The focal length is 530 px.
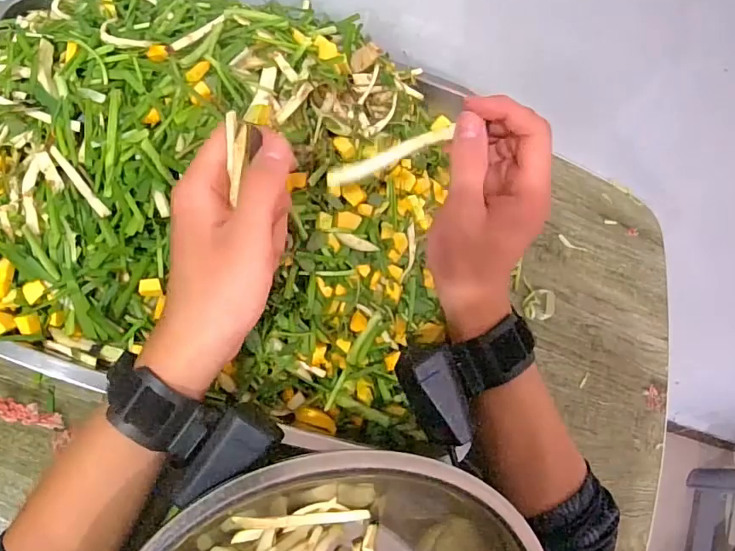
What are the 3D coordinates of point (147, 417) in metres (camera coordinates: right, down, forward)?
(-0.110, 0.074, 0.244)

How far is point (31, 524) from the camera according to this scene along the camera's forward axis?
0.714 ft

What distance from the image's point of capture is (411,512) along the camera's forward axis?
34.8 cm

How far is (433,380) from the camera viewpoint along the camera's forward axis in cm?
31.1

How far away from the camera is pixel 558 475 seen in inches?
12.71

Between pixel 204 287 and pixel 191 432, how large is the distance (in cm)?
8.0

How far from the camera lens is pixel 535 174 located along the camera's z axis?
282 millimetres

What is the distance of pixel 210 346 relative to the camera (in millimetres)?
255

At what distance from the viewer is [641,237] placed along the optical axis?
0.547 metres

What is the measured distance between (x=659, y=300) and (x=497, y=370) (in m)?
0.318

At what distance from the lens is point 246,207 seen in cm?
25.1

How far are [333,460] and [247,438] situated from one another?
47 mm

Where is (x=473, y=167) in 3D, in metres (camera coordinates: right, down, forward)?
(0.060, -0.058, 0.281)

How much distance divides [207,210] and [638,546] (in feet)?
1.637

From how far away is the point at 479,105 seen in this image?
28.3 centimetres

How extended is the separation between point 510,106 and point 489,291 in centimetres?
10.7

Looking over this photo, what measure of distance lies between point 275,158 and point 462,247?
11.7cm

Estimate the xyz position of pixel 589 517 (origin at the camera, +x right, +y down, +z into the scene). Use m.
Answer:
(0.167, 0.162, 0.318)
